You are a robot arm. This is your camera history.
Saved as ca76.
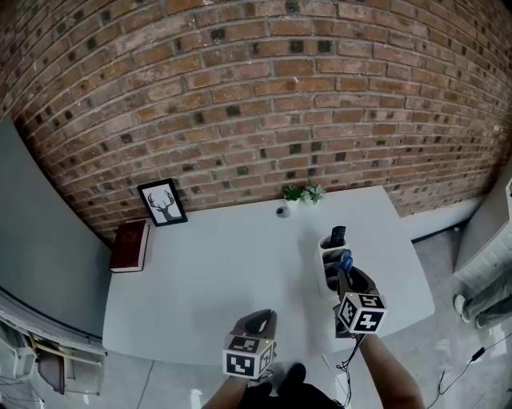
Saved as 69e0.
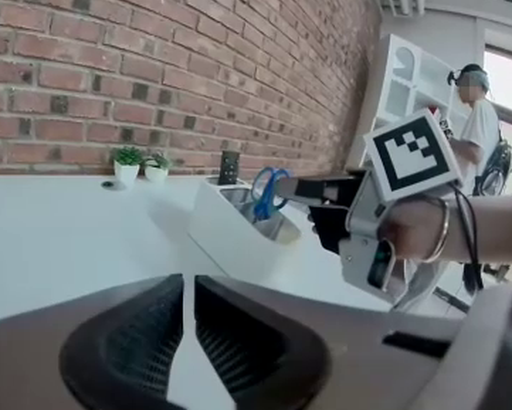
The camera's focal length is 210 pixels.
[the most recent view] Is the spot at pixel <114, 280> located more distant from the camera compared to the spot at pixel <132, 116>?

no

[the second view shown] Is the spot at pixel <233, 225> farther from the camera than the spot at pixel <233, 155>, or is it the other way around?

The spot at pixel <233, 155> is deeper.

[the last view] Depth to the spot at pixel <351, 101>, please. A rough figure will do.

I'd estimate 1743 millimeters.

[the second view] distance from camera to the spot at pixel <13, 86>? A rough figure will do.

Roughly 204 millimeters from the viewpoint.

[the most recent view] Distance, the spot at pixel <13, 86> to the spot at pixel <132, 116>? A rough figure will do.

My estimate is 295 millimeters.

